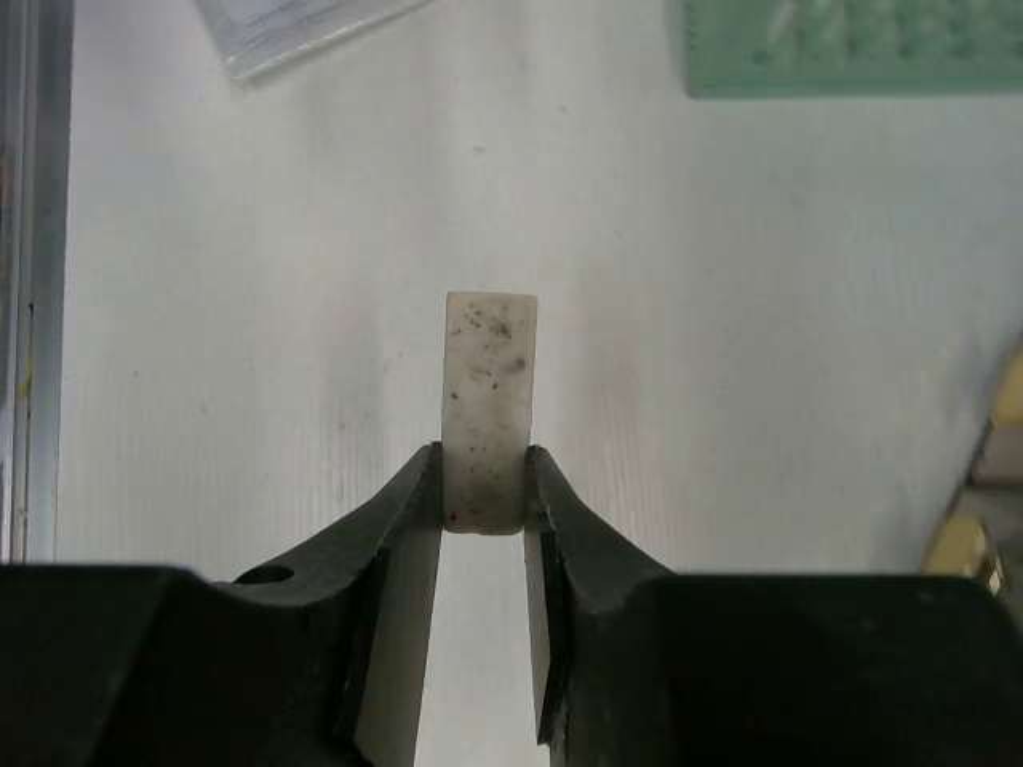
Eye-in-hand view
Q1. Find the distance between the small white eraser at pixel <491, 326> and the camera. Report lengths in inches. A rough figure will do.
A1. 6 in

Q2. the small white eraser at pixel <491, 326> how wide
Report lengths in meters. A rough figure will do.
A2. 0.02 m

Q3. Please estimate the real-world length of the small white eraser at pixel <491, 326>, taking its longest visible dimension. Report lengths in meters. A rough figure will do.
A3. 0.06 m

